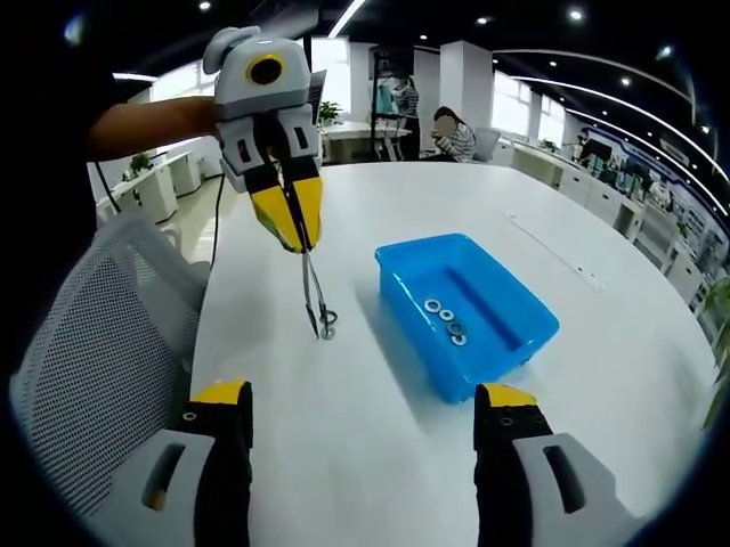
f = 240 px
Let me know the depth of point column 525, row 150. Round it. ~224cm
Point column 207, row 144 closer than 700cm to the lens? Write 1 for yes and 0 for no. 1
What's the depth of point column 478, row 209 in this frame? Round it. ~48cm
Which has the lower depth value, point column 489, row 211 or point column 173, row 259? Point column 173, row 259
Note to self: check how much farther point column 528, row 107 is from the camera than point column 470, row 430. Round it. ~330cm
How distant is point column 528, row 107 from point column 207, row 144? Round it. ~665cm
